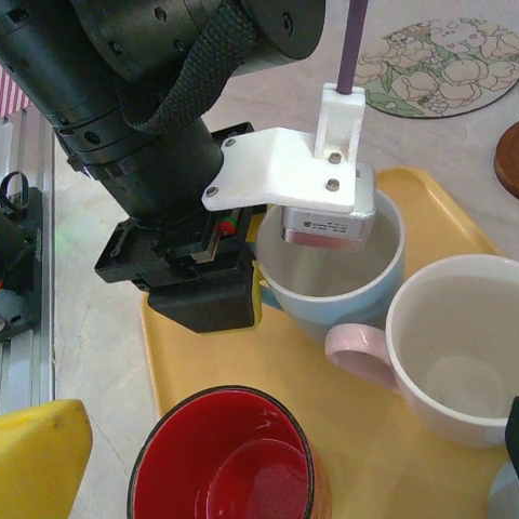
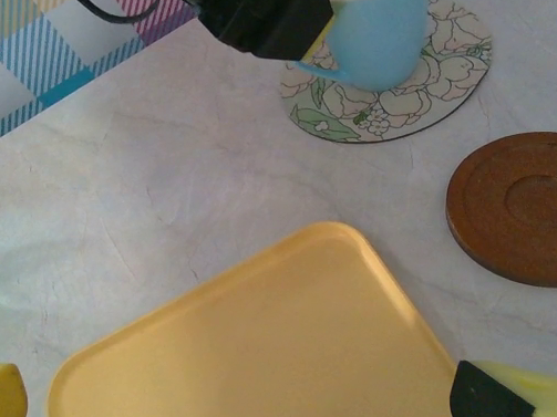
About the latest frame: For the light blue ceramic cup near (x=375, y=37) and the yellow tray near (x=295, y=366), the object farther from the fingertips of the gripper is the light blue ceramic cup.
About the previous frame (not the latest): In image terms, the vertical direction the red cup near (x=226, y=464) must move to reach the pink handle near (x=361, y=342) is up.
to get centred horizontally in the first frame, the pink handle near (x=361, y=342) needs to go left.
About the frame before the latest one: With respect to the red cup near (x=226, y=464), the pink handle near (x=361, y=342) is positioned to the right in the frame.
